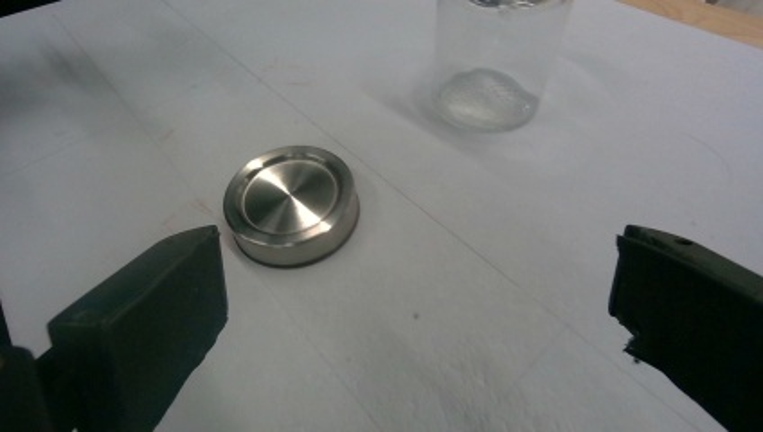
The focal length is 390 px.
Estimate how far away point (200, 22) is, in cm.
36.8
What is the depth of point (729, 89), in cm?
27.1
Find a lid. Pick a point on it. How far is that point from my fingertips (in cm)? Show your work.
Where the fingertips would meet: pixel (411, 238), depth ≈ 11.2 cm
Lid: pixel (290, 206), depth ≈ 20.7 cm
Ahead = object depth - fingertip depth = 20.7 - 11.2 = 9.5 cm
Right of the fingertips ≈ -5.6 cm
Down from the fingertips ≈ -1.2 cm
Total distance = √(ahead² + right² + down²) = √(9.5² + (-5.6)² + (-1.2)²) = 11.1 cm
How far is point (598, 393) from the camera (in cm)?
16.1
